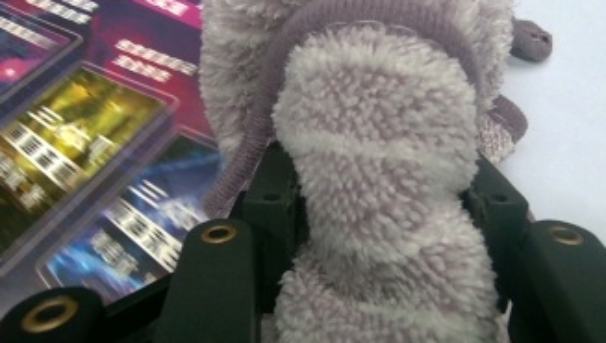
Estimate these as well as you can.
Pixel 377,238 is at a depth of 7 centimeters.
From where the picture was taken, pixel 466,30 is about 8 centimeters away.
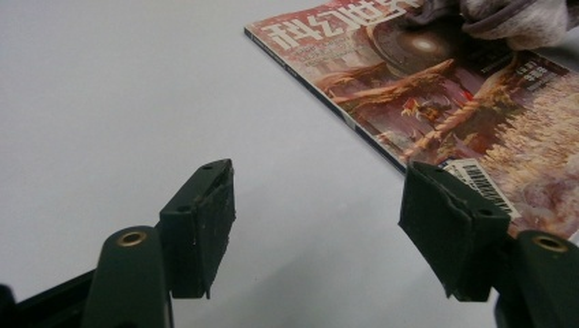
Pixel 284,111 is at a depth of 20 centimeters.
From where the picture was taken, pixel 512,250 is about 7 centimeters away.
